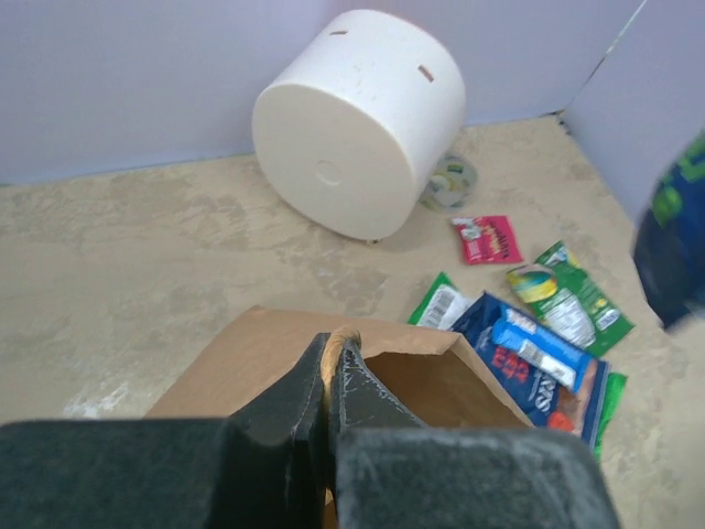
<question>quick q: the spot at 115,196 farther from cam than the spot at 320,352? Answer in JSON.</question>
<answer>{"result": true}</answer>
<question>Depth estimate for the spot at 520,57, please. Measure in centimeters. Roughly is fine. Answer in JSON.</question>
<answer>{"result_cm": 73}</answer>
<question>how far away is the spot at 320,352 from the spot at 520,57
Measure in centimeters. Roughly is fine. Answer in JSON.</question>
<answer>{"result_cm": 78}</answer>
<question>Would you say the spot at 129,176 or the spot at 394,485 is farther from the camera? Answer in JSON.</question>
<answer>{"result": "spot at 129,176"}</answer>
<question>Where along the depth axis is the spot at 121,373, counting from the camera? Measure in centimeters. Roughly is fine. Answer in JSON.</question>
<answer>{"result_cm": 50}</answer>
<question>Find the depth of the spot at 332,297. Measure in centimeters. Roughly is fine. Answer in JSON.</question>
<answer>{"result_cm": 60}</answer>
